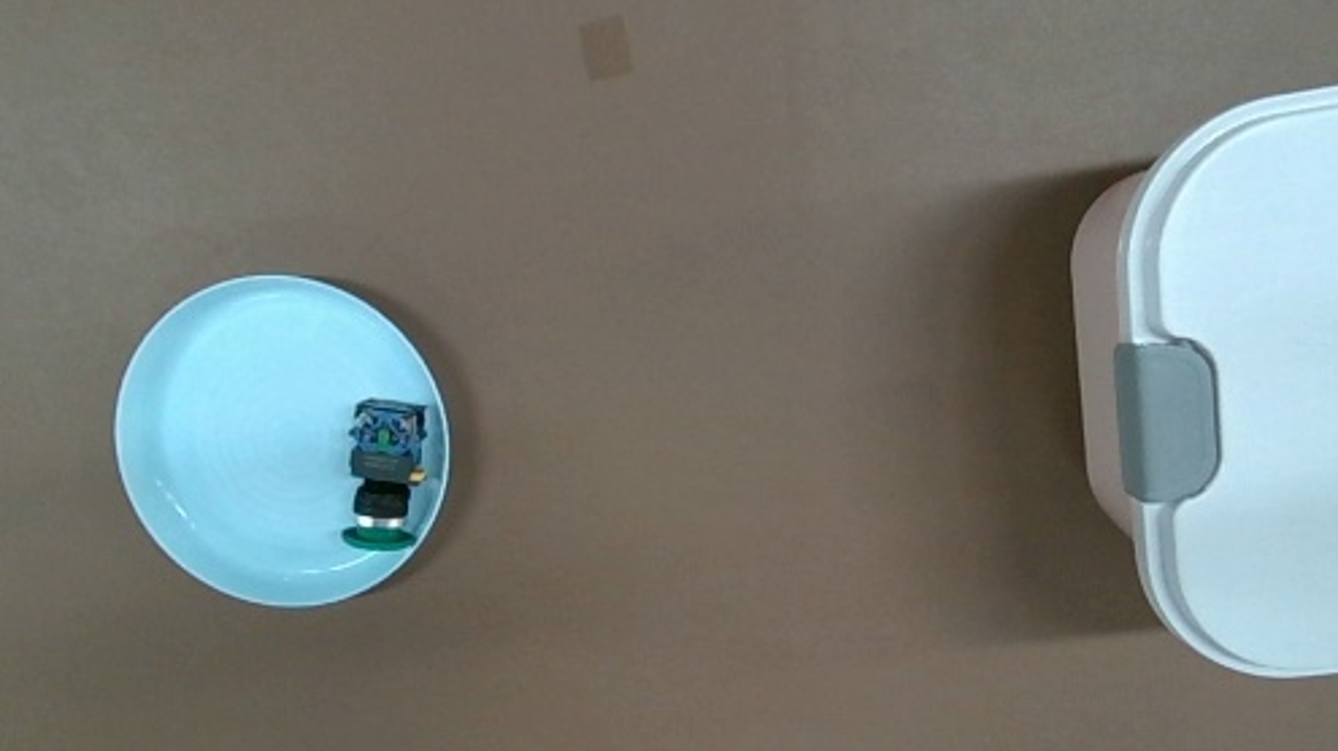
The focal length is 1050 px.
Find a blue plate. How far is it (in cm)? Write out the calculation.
Pixel: (241, 387)
Endpoints: (282, 276), (282, 606)
Span in the image = 606 − 276 = 330 px
True span ≈ 18.4 cm
Depth = focal length × true span ÷ span in the image = 1050 × 18.4 ÷ 330 = 58.5 cm
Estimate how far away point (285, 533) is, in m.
0.592
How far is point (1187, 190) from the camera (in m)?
0.396
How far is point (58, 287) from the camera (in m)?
0.577
